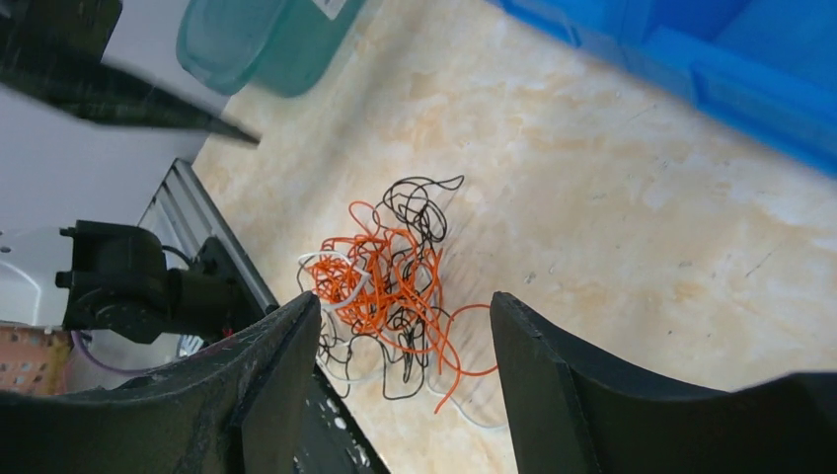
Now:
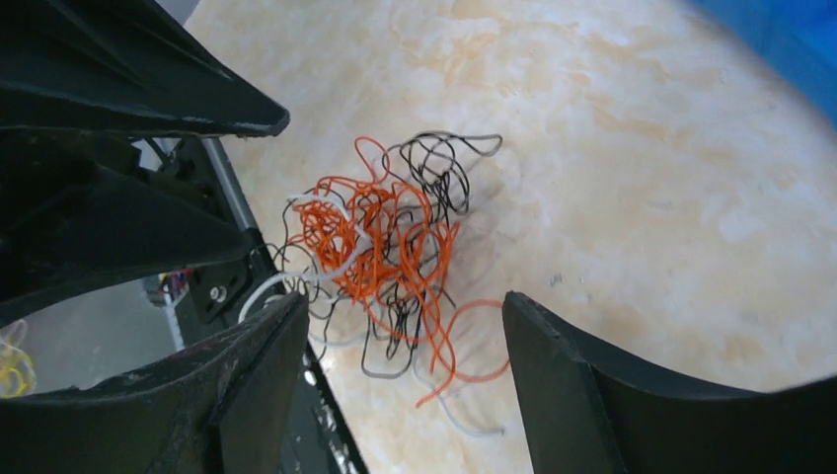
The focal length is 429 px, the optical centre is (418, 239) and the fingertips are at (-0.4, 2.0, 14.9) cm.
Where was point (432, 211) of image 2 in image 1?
[419, 246]
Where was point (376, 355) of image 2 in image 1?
[394, 384]
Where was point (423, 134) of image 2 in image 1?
[400, 182]
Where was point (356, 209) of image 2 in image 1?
[357, 257]
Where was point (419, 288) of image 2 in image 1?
[420, 308]
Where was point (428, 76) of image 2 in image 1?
[400, 147]
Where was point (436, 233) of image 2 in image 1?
[427, 264]
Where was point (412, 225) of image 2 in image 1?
[404, 258]
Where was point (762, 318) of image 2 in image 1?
[695, 262]
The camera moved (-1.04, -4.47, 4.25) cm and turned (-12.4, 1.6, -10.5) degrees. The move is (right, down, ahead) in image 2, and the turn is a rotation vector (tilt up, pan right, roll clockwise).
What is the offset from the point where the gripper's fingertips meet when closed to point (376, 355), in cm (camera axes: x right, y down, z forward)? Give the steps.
In image 1: (394, 384)
Lens distortion: small
Without the rotation = (394, 384) rotated by (12.4, -1.6, 10.5) degrees = (367, 279)
Disparity in y = 279 - 355 = -76 px
Pixels from centre = 279 - 239 = 40 px
Depth = (focal length × move down - pixels from centre × move ahead) / disparity = (429 × (-4.47) - 40 × 4.25) / (-76) = (-1917.63 - 170) / (-76) = -2087.63 / (-76) = 27.5 cm
Right of the camera = (x - centre x) × depth / focal length = (376 - 418) × 27.5 / 429 = -2.7 cm
Down from the camera = (y - centre y) × depth / focal length = (355 - 239) × 27.5 / 429 = 7.4 cm
Offset = (right, down, depth) - fingertips = (-2.7, 7.4, 27.5) - (-0.4, 2.0, 14.9) = (-2.3, 5.4, 12.6) cm
Between the fingers? no
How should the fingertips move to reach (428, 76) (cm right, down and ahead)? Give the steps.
In image 1: (400, 147)
Lens distortion: small
Without the rotation = (400, 147) rotated by (12.4, -1.6, 10.5) degrees = (414, 41)
Disparity in y = 41 - 76 = -35 px
Pixels from centre = 41 - 239 = -198 px
Depth = (focal length × move down - pixels from centre × move ahead) / disparity = (429 × (-4.47) - (-198) × 4.25) / (-35) = (-1917.63 - (-841.5)) / (-35) = -1076.13 / (-35) = 30.7 cm
Right of the camera = (x - centre x) × depth / focal length = (428 - 418) × 30.7 / 429 = 0.7 cm
Down from the camera = (y - centre y) × depth / focal length = (76 - 239) × 30.7 / 429 = -11.7 cm
Offset = (right, down, depth) - fingertips = (0.7, -11.7, 30.7) - (-0.4, 2.0, 14.9) = (1.1, -13.7, 15.8) cm
Between the fingers? no
